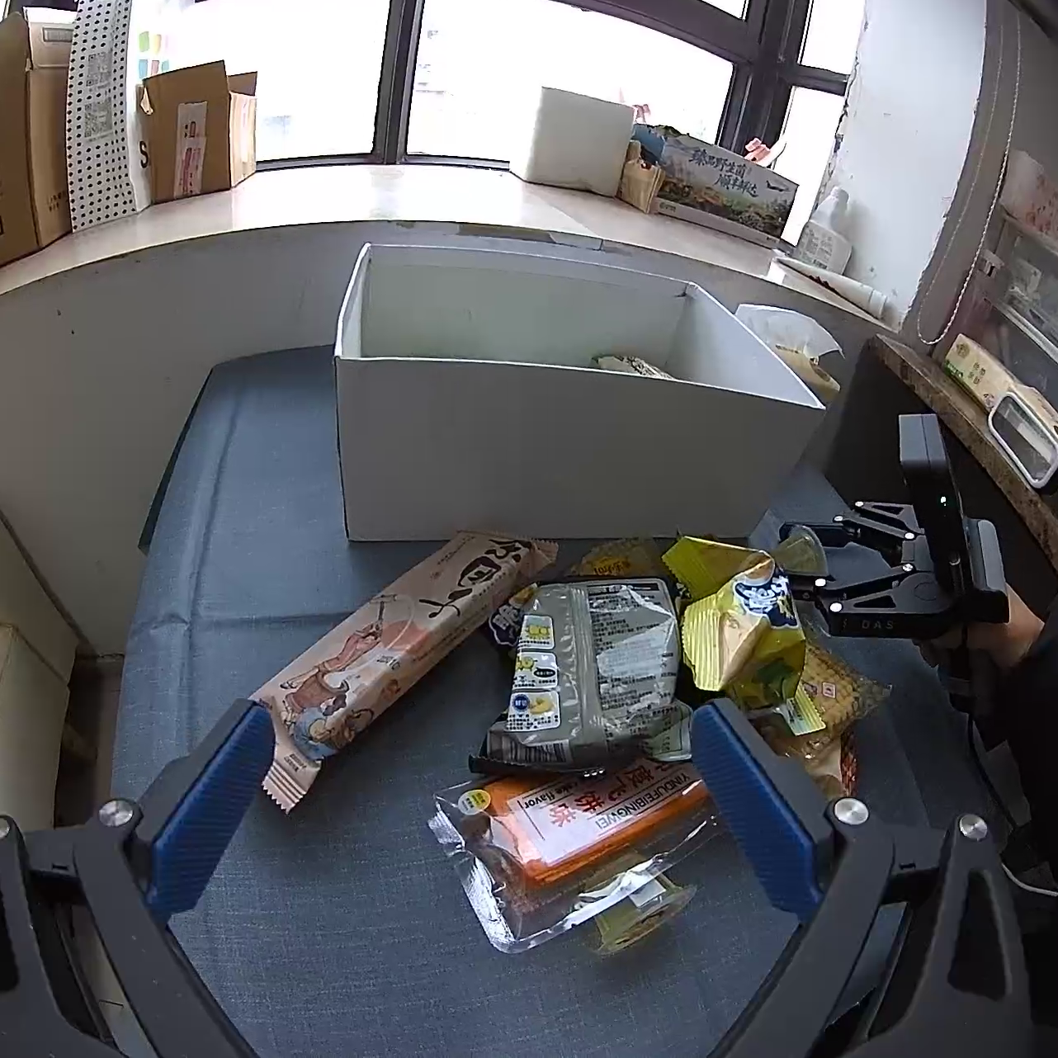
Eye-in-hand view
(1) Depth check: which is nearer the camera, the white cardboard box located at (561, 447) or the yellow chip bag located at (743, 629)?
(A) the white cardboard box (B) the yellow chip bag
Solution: B
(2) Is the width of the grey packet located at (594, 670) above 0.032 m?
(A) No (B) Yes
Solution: B
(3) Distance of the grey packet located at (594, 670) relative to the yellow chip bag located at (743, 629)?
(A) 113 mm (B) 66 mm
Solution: B
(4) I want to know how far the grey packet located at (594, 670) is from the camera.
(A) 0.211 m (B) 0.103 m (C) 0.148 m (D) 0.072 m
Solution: A
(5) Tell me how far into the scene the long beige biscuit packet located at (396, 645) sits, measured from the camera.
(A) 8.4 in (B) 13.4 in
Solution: A
